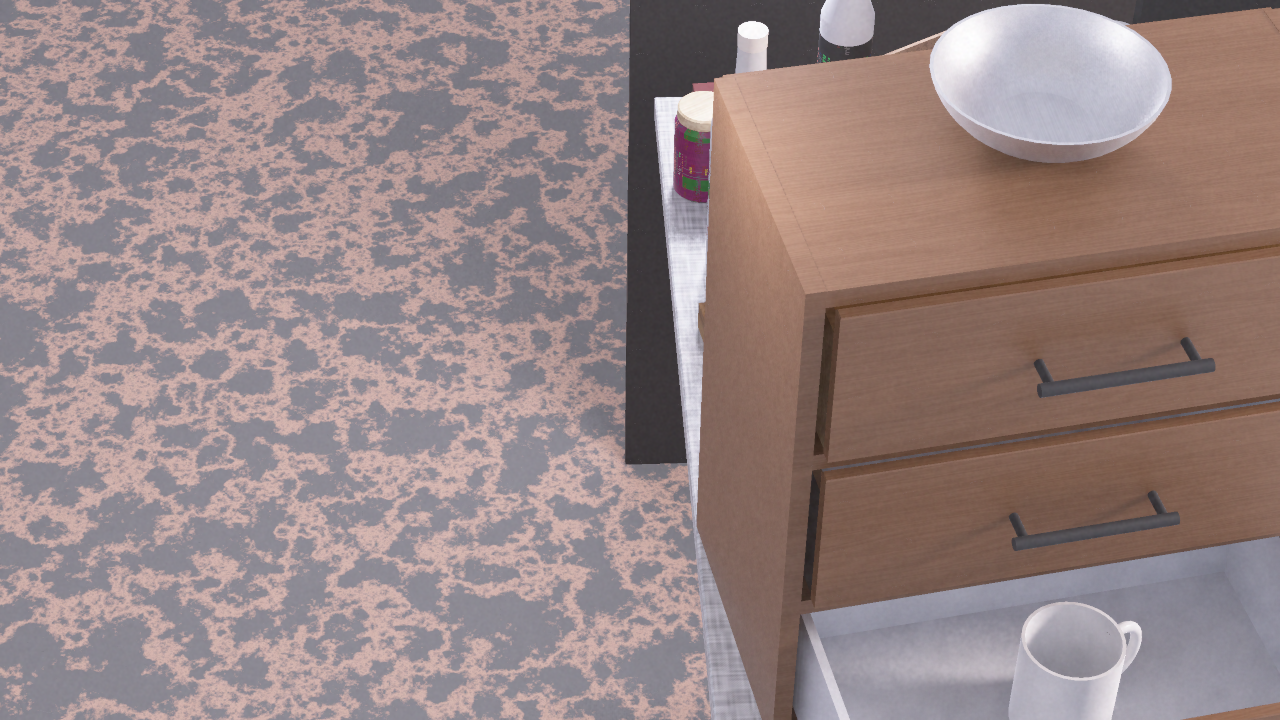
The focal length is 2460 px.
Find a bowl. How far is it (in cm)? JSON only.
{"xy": [1049, 81], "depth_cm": 197.3}
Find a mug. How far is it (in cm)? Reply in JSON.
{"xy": [1070, 653], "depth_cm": 214.1}
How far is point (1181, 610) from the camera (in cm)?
223.0
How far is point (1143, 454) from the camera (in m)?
1.967
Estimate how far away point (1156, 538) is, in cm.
204.2
